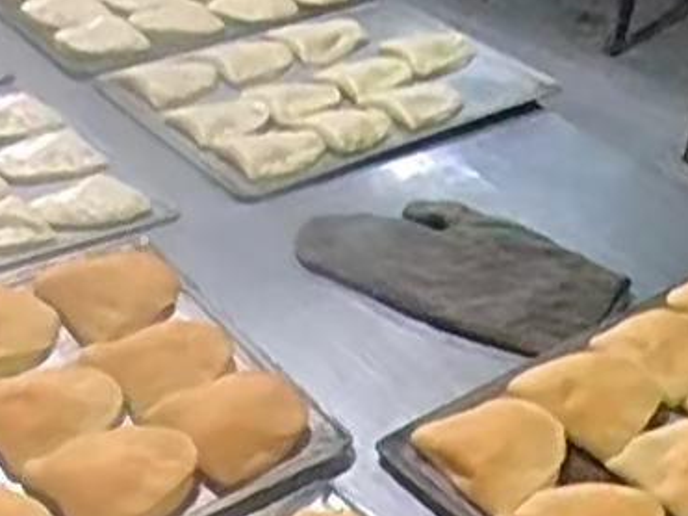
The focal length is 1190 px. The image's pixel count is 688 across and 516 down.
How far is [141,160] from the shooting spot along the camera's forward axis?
4.048 feet

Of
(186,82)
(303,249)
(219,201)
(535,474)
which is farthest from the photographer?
(186,82)

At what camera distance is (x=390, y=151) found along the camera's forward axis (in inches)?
49.48

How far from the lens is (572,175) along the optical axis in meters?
1.27

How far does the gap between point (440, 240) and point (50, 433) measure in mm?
399

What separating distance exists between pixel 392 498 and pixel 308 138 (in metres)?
0.52

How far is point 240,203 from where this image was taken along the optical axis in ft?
3.82

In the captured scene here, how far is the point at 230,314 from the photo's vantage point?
3.245 ft

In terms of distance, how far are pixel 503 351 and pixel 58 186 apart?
48.4 cm

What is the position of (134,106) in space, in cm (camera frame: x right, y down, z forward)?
(-23.4, -16.9, 132.9)

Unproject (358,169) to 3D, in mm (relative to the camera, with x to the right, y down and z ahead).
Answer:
(15, -90, 1216)

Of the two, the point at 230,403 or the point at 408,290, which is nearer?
the point at 230,403

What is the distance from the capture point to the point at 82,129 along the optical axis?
1.28 metres

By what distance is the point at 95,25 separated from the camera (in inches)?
58.99

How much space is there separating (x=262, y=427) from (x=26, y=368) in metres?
0.20

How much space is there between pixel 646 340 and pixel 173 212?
463mm

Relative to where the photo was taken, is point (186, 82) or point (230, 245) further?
point (186, 82)

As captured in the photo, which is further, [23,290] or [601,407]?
[23,290]

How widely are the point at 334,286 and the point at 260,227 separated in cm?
12.9

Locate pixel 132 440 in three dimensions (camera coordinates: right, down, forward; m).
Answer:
(-0.151, 0.130, 0.848)

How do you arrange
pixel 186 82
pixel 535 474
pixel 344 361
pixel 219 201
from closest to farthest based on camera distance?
pixel 535 474, pixel 344 361, pixel 219 201, pixel 186 82

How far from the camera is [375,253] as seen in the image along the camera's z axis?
1.04 meters

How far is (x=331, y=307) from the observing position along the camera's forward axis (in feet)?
3.31
